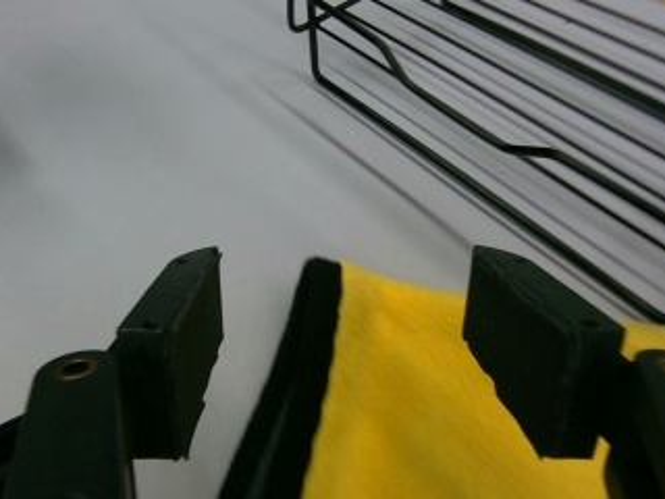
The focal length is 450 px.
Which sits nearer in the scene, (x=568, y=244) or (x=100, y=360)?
(x=100, y=360)

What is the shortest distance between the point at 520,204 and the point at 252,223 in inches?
4.67

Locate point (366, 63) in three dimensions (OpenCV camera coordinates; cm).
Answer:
(1.9, -10.7, 26.0)

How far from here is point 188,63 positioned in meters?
0.263

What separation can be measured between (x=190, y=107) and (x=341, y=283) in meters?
0.138

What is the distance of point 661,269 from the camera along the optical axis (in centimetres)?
18.6

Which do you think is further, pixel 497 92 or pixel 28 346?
pixel 497 92

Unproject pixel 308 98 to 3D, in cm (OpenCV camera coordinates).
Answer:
(-1.3, -8.2, 24.5)

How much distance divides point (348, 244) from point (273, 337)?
51mm

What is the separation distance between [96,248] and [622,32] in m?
0.311

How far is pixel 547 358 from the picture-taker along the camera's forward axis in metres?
0.073

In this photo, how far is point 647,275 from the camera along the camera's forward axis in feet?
0.606

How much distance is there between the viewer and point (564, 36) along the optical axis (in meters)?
0.271

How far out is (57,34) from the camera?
0.928 ft

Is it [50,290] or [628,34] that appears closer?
[50,290]

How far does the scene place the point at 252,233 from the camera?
0.196 meters

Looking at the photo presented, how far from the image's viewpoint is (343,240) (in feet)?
0.637

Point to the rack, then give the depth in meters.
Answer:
[528,115], 0.235 meters
